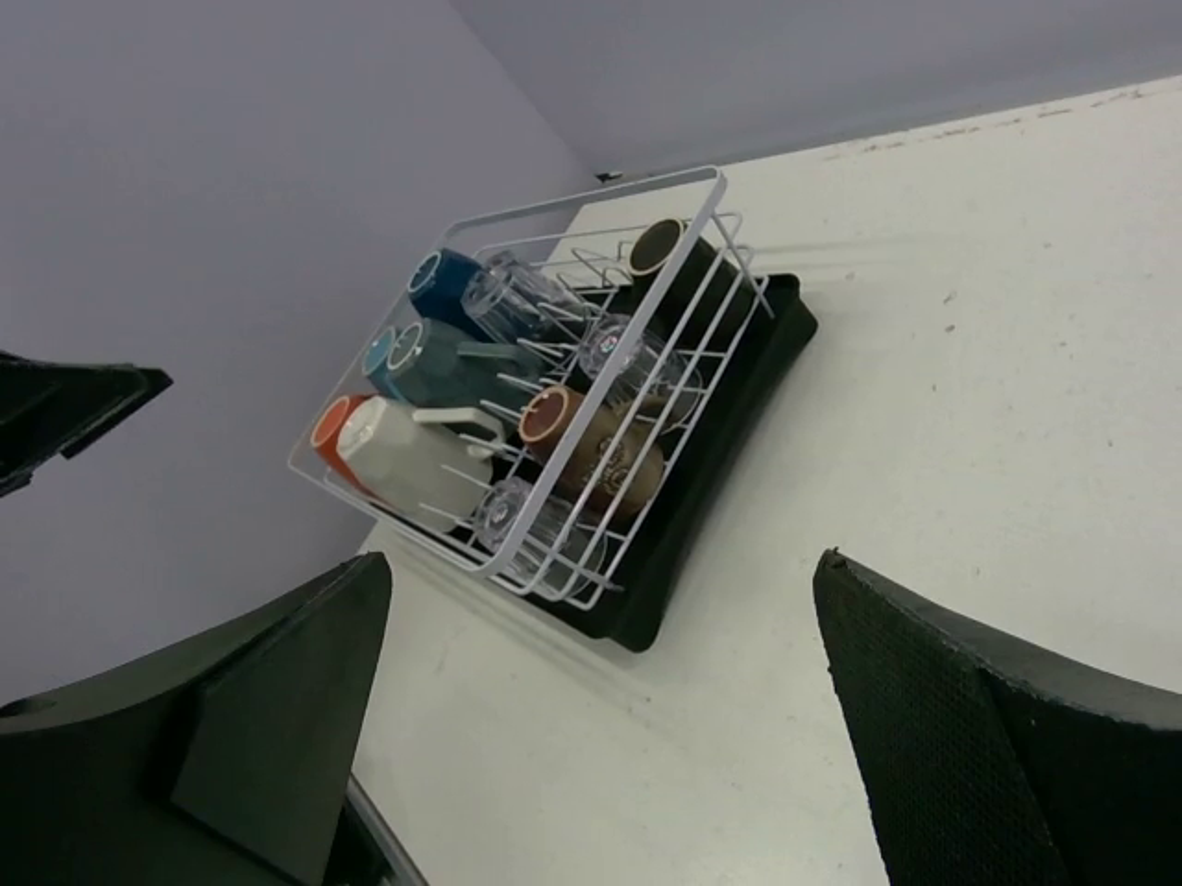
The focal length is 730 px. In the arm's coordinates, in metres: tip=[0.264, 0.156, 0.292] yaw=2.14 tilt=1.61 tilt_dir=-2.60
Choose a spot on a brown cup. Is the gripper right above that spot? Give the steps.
Brown cup: at (547, 416)
Going straight down, the gripper lands at: (1004, 837)
Gap right in the picture ≈ -0.146 m
Gap up in the picture ≈ 0.231 m
Picture right, in the arm's axes = (cos(yaw), sin(yaw)) = (cos(2.14), sin(2.14)) = (-0.539, 0.842)
Picture up, in the arm's axes = (-sin(yaw), cos(yaw)) = (-0.842, -0.539)
Move = gap right × picture right + gap up × picture up = -0.146 × (-0.539, 0.842) + 0.231 × (-0.842, -0.539) = (-0.116, -0.247) m
Target = tip + move = (0.264, 0.156) + (-0.116, -0.247) = (0.148, -0.091) m
Length of the move = √((-0.116)² + (-0.247)²) = 0.273 m
Lined up (within 0.02 m)? 0.273 ≥ 0.02, so no
